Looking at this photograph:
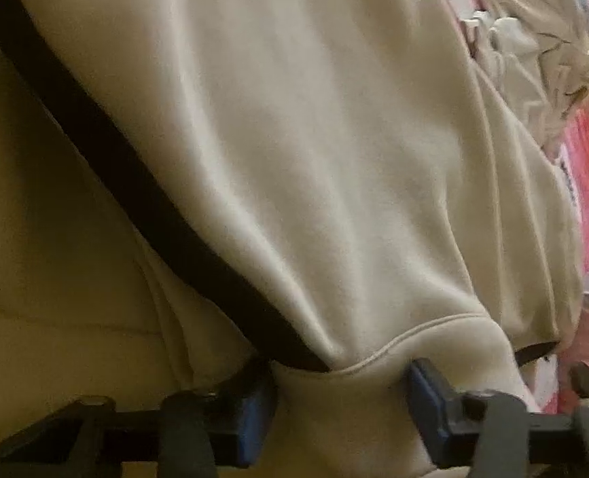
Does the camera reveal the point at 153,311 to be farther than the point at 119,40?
Yes

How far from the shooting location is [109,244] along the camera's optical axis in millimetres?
133

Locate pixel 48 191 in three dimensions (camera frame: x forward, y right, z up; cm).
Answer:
(11.9, -6.2, 1.2)

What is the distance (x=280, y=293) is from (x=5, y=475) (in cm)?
6.9

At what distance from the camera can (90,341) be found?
0.125 m

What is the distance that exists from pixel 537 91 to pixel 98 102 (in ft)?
1.862

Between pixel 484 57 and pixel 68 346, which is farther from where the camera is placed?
pixel 484 57

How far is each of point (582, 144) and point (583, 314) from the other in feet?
2.396

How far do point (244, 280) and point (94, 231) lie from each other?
0.048m

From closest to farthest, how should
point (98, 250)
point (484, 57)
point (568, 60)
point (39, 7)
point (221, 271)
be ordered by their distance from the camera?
1. point (39, 7)
2. point (221, 271)
3. point (98, 250)
4. point (484, 57)
5. point (568, 60)

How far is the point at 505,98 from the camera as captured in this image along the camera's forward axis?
0.488 m

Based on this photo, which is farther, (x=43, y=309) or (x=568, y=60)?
(x=568, y=60)

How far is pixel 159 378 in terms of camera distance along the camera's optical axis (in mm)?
141

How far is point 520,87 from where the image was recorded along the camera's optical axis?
508mm

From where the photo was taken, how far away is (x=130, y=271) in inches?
5.41

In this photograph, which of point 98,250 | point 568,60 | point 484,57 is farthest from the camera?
point 568,60

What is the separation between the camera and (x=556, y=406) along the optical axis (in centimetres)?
57.4

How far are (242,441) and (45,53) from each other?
80mm

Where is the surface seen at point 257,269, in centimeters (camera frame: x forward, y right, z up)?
(11.1, -0.8, -0.6)

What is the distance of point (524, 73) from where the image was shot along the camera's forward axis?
1.683 ft

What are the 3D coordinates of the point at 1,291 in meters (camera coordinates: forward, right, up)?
(0.106, -0.069, -0.012)

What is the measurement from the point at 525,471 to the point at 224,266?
7.1 centimetres

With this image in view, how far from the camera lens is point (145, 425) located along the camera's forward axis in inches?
3.59
